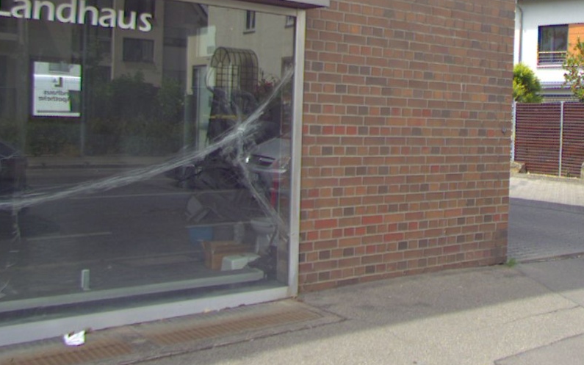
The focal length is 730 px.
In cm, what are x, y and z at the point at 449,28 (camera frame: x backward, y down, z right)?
(-665, -139, 148)

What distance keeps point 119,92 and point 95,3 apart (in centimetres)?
1121

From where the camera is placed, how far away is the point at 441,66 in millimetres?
6647

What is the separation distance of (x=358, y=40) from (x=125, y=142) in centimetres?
1030

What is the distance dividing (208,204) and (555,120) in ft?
37.5

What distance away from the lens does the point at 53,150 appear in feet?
50.6

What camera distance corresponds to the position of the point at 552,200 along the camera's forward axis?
507 inches

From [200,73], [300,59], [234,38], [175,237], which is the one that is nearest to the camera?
[300,59]

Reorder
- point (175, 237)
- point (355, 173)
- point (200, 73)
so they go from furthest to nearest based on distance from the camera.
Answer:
point (200, 73), point (175, 237), point (355, 173)

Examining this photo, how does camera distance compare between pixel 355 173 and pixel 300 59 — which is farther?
pixel 355 173

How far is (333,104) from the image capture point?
5994 mm

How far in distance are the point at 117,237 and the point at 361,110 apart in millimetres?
3299

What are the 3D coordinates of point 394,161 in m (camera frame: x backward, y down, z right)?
(-6.39, -0.17, 0.91)

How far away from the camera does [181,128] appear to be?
13218mm

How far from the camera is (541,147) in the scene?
1841 centimetres

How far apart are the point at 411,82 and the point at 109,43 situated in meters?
10.8

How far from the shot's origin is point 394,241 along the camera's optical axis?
647cm

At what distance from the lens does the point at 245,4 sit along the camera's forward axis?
5440mm

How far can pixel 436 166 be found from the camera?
21.9ft

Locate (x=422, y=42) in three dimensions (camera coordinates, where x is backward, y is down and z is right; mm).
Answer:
(-6467, -1222, 1187)

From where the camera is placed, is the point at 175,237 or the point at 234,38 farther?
the point at 234,38

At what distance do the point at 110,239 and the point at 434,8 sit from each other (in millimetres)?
4041
